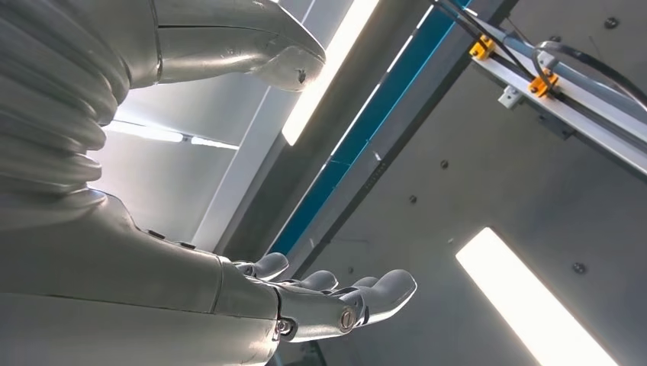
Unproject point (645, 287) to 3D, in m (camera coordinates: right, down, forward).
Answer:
(1.453, 0.473, 1.526)

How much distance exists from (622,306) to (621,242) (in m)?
0.30

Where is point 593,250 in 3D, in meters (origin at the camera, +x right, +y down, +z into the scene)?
(1.336, 0.338, 1.675)

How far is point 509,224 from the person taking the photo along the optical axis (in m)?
1.97

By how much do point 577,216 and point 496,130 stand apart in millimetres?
651

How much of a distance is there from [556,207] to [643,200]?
13.51 inches

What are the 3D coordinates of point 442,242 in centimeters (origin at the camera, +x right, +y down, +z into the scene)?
(79.3, 40.3, 226.7)

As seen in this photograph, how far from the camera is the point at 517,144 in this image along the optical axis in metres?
1.98

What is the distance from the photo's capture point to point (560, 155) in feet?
5.96

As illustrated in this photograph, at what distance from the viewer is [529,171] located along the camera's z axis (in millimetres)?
1915

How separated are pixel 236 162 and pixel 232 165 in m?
0.03

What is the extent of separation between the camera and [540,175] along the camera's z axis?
1875 millimetres

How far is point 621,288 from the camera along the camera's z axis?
1.58m

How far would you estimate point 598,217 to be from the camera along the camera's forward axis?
1672mm

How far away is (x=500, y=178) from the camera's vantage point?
203.0 centimetres

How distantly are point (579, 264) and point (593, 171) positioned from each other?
18.57 inches

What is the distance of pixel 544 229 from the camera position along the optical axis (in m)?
1.84
